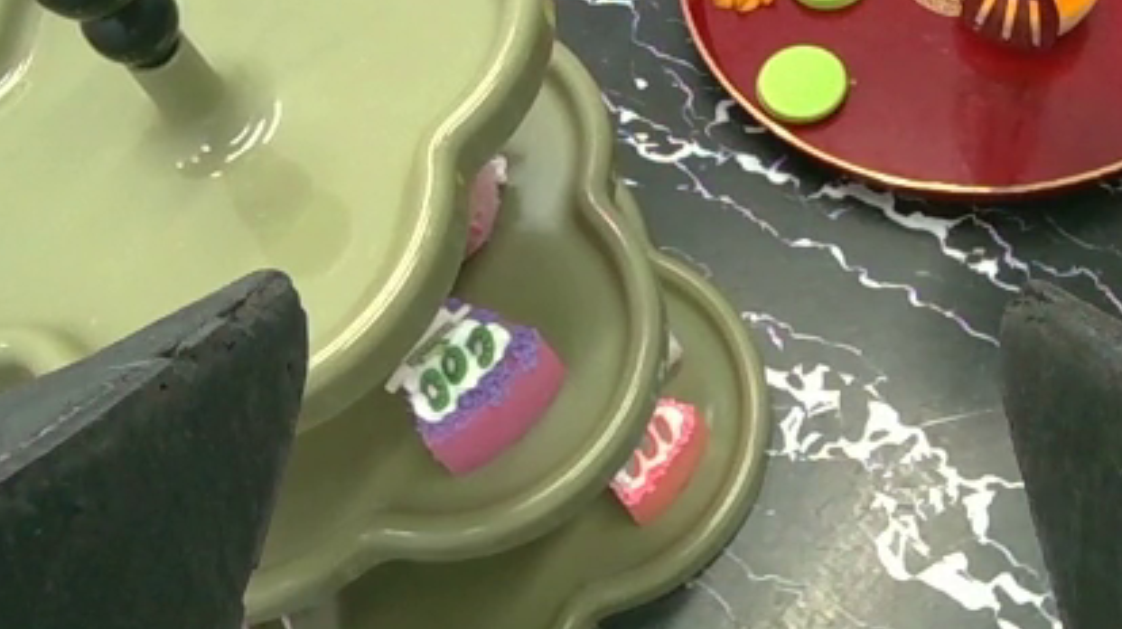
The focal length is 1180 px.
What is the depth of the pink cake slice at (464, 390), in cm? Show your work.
Physical size ≈ 4.5 cm
Endpoints: (421, 435), (526, 329)
Size in pixels = sqrt((526 - 421)^2 + (435 - 329)^2) = 149 px
Distance from the camera = focal length * physical size / size in pixels = 1180 * 4.5 / 149 = 35.6 cm
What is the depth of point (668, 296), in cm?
54.1
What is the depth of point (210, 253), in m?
0.302
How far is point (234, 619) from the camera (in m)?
0.128
